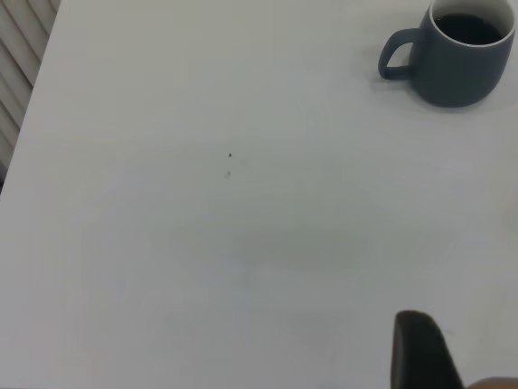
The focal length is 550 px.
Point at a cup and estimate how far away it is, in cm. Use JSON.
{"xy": [458, 59], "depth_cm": 50.3}
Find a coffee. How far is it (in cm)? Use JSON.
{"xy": [463, 27], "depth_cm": 54.3}
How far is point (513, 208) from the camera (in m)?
0.514
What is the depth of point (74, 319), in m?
0.472
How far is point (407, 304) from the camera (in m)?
0.475
